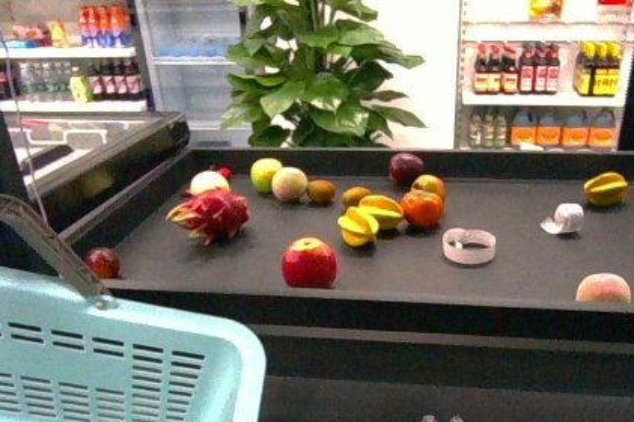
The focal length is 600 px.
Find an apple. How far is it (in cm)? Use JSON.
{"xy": [309, 262], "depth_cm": 98.2}
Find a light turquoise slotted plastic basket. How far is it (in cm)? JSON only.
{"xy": [112, 416], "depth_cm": 53.9}
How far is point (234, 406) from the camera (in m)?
0.451
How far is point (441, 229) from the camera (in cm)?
119.3
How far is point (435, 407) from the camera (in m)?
0.748
